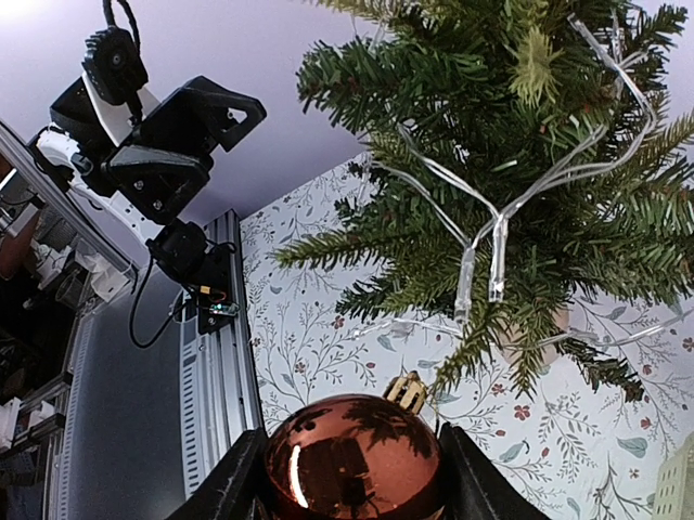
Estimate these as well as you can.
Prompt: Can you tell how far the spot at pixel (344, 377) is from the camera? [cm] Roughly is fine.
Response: 42 cm

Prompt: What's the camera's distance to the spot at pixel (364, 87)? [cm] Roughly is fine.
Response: 14 cm

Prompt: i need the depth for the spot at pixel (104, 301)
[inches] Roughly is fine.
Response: 32 in

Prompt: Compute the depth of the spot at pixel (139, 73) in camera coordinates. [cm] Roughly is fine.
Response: 21 cm

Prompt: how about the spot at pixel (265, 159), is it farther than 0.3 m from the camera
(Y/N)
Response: Y

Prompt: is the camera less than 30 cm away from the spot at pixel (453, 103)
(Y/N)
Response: Y

